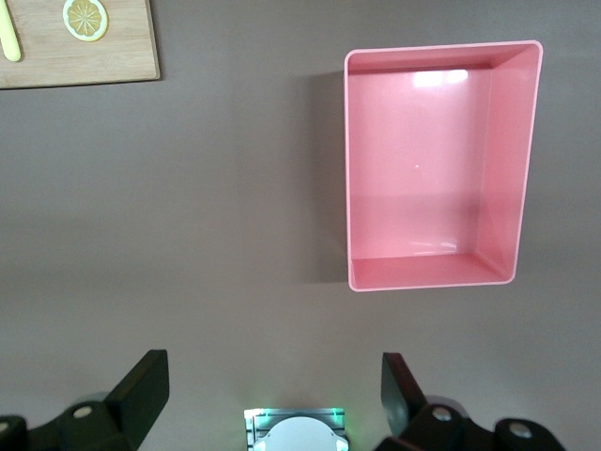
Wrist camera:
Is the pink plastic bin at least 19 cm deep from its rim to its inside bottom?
No.
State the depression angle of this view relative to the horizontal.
74 degrees.
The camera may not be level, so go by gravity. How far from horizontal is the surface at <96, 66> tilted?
4 degrees.
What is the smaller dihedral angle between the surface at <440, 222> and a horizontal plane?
0 degrees.
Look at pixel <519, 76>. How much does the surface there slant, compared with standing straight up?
4 degrees.
